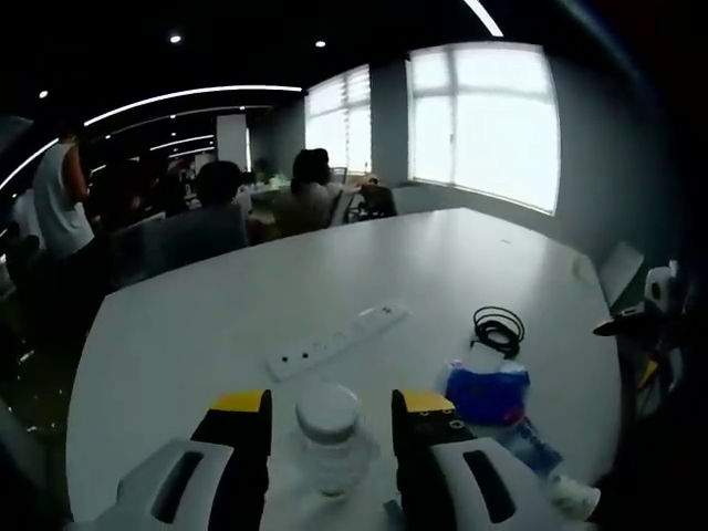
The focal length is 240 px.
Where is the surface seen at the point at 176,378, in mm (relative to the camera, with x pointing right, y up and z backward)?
(-294, -171, -304)

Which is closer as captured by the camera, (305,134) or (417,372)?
(417,372)

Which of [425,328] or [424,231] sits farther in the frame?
[424,231]

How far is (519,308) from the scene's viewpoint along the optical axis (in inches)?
16.52

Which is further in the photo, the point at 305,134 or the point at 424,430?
the point at 305,134

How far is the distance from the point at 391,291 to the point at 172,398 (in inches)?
19.15

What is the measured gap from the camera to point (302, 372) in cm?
33.5

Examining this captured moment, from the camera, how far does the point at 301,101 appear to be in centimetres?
334.1

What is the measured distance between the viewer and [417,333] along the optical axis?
15.47 inches

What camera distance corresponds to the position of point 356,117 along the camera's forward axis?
2.73 m

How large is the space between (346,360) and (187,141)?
5746 mm

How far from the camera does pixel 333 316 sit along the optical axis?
0.45m

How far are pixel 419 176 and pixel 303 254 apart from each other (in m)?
2.30

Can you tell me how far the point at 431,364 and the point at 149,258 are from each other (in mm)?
1115

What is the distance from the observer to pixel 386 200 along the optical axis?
154.6cm

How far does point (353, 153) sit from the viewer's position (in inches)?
120.60

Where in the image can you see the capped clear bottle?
[329,437]

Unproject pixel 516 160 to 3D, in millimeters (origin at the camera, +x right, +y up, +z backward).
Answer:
(1546, 1081, -1479)
